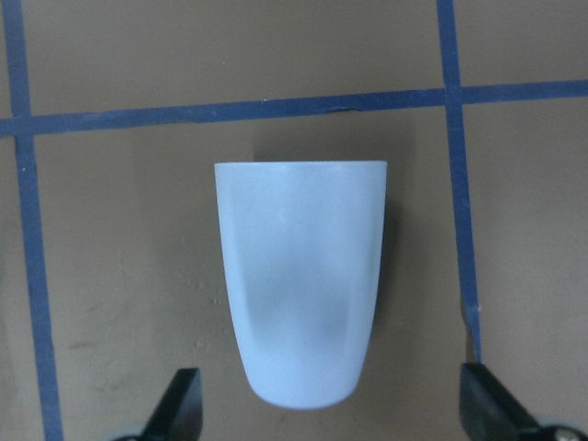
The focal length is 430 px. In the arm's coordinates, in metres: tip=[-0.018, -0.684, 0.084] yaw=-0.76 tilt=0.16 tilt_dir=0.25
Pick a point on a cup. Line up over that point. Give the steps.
Cup: pixel (300, 222)
Where the gripper would land: (315, 349)
Error right in the picture ≈ -0.007 m
Error up in the picture ≈ 0.058 m
Picture right, in the arm's axes = (cos(yaw), sin(yaw)) = (cos(-0.76), sin(-0.76)) = (0.725, -0.689)
Picture up, in the arm's axes = (-sin(yaw), cos(yaw)) = (0.689, 0.725)
Move = error right · picture right + error up · picture up = -0.007 · (0.725, -0.689) + 0.058 · (0.689, 0.725) = (0.035, 0.047) m
Target = tip + move = (-0.018, -0.684) + (0.035, 0.047) = (0.017, -0.637) m
Length of the move = √(0.035² + 0.047²) = 0.059 m
Lined up already (within 0.02 m)? 0.059 ≥ 0.02, so no
